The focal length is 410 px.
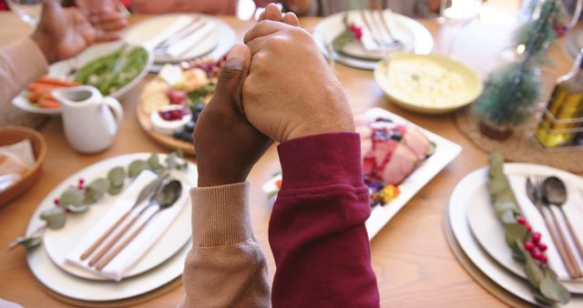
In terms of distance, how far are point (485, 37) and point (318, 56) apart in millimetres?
1119

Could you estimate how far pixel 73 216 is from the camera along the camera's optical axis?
776mm

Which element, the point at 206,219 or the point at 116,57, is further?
the point at 116,57

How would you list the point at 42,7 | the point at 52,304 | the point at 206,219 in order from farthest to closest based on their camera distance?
the point at 42,7
the point at 52,304
the point at 206,219

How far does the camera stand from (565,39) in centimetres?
135

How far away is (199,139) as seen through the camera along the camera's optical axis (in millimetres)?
547

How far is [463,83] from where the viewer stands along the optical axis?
1.12 metres

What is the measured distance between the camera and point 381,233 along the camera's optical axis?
775 millimetres

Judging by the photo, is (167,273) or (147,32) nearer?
(167,273)

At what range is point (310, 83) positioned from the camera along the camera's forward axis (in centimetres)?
47

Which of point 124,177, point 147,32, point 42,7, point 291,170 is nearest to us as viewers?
point 291,170

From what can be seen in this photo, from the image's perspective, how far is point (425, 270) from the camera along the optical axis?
711 mm

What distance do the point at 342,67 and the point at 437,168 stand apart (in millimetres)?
491

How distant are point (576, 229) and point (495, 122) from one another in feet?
1.02

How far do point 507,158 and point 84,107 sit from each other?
948 mm

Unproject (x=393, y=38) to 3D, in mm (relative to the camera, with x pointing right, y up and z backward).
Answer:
(336, 377, -1340)

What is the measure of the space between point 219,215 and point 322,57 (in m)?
0.24

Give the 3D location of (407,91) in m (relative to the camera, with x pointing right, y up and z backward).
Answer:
(0.31, 0.17, -1.10)

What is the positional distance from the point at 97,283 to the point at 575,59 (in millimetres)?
1413

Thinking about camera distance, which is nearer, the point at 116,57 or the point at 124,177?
the point at 124,177

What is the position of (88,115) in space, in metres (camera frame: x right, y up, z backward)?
(-0.44, 0.08, -0.89)

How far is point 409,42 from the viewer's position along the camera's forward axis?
1341mm

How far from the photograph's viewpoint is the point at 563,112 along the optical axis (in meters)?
0.92
